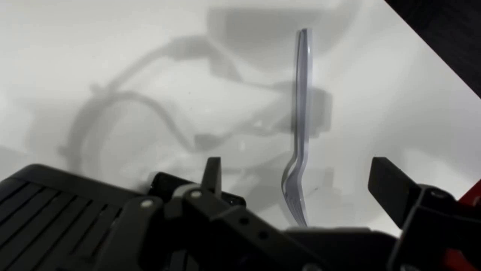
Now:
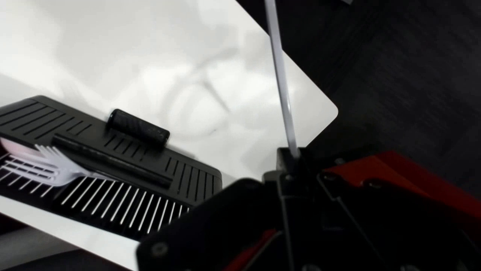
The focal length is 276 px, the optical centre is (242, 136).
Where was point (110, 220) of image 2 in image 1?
out of view
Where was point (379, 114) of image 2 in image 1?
hidden
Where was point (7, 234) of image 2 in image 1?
out of view
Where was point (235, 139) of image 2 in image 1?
[346, 202]
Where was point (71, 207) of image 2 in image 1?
out of view
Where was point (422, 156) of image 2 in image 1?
out of view
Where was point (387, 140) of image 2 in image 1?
hidden
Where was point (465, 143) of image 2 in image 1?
out of view
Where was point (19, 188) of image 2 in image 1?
out of view
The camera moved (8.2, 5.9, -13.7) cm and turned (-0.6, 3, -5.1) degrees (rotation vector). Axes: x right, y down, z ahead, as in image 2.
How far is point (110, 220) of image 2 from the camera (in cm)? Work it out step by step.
In image 1: out of view, so can't triangulate
Depth ≈ 28.6 cm
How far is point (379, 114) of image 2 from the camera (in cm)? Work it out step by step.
In image 1: hidden, so can't triangulate
Depth ≈ 113.3 cm
